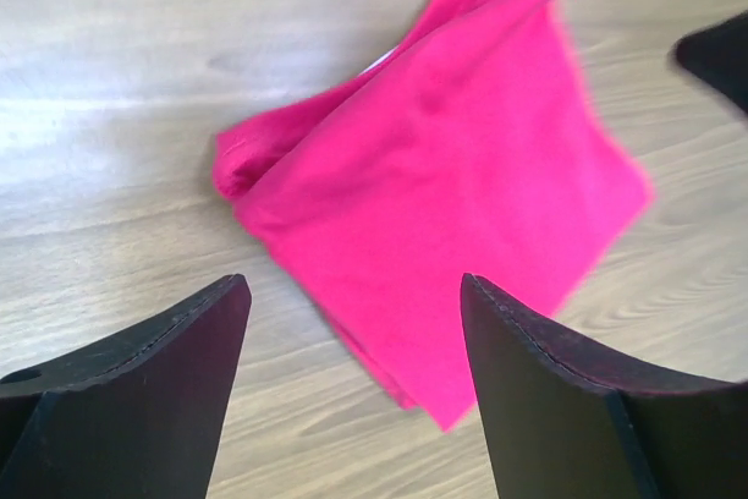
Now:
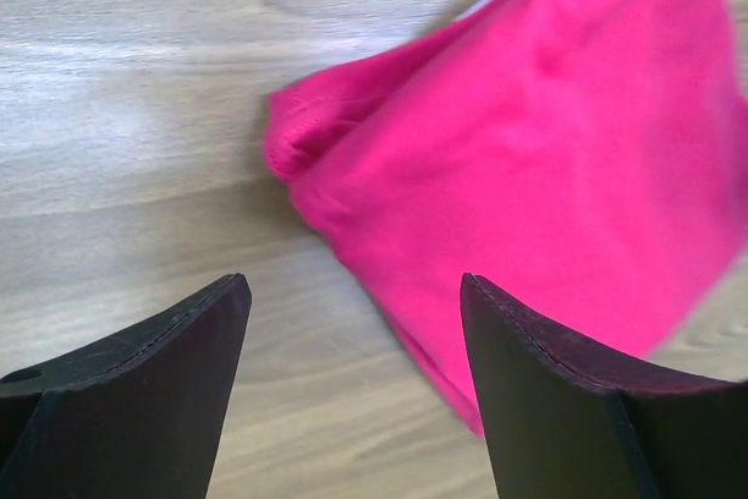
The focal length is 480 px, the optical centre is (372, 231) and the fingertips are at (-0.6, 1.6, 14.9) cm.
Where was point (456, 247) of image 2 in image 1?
[369, 249]
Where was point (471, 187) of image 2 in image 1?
[377, 201]
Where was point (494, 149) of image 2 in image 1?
[394, 171]
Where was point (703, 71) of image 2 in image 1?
[558, 106]
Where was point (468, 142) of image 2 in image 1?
[373, 166]
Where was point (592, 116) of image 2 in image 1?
[471, 144]
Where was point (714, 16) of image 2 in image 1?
[561, 65]
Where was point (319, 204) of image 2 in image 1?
[257, 218]
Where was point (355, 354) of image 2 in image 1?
[295, 343]
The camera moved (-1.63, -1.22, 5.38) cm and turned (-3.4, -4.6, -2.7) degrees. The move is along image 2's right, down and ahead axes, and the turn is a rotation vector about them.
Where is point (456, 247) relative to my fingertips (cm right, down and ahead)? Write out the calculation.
Match in image 1: (369, 249)
Lens distortion: small
Corrected for the turn = (369, 249) rotated by (3.4, 4.6, 2.7) degrees = (407, 221)
Disparity in x = 407 − 456 = -49 px
Pixels from centre = 407 − 372 = 35 px
Depth = (focal length × move right − pixels from centre × move ahead) / disparity = (480 × (-1.63) − 35 × 5.38) / (-49) = (-782.4 − 188.3) / (-49) = -970.7 / (-49) = 19.8 cm
Right of the camera = (x − centre x) × depth / focal length = (456 − 372) × 19.8 / 480 = 3.5 cm
Down from the camera = (y − centre y) × depth / focal length = (247 − 231) × 19.8 / 480 = 0.7 cm
Offset = (right, down, depth) − fingertips = (3.5, 0.7, 19.8) − (-0.6, 1.6, 14.9) = (4.1, -0.9, 4.9) cm
Would closing now pinch that exact spot? no
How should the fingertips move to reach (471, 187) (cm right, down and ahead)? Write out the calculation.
Match in image 1: (377, 201)
Lens distortion: small
Corrected for the turn = (377, 201) rotated by (3.4, 4.6, 2.7) degrees = (418, 173)
Disparity in x = 418 − 471 = -53 px
Pixels from centre = 418 − 372 = 46 px
Depth = (focal length × move right − pixels from centre × move ahead) / disparity = (480 × (-1.63) − 46 × 5.38) / (-53) = (-782.4 − 247.48) / (-53) = -1029.88 / (-53) = 19.4 cm
Right of the camera = (x − centre x) × depth / focal length = (471 − 372) × 19.4 / 480 = 4.0 cm
Down from the camera = (y − centre y) × depth / focal length = (187 − 231) × 19.4 / 480 = -1.8 cm
Offset = (right, down, depth) − fingertips = (4.0, -1.8, 19.4) − (-0.6, 1.6, 14.9) = (4.6, -3.4, 4.5) cm
Would closing now pinch that exact spot? no
